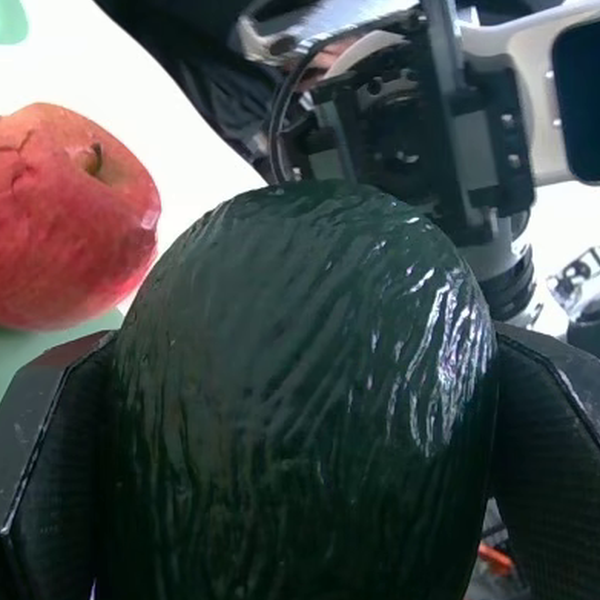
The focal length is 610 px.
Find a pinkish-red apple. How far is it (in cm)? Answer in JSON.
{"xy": [43, 217], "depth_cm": 18.0}
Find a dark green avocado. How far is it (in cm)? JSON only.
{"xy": [304, 415], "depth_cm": 6.6}
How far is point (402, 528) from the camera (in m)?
0.067
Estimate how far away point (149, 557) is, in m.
0.069
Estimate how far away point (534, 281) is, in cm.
18.4
